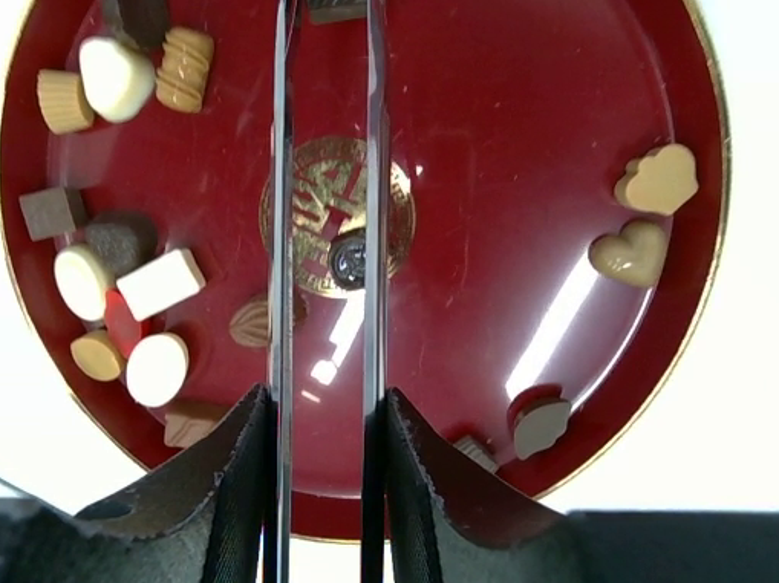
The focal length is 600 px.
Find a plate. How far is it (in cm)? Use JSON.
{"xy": [541, 75], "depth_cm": 23.6}
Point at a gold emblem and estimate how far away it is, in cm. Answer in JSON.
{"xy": [329, 166], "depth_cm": 25.9}
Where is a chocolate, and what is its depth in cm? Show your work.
Pixel: (54, 211)
Edges: (25, 219), (83, 204)
Size in the image = √((83 - 25)² + (219 - 204)²) = 60 px
Actual size ≈ 2.7 cm
Distance = focal length · actual size / size in the image = 600 · 2.7 / 60 = 27.0 cm
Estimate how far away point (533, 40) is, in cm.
23.3
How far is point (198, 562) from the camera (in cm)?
6.1
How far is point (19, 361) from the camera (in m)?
0.32
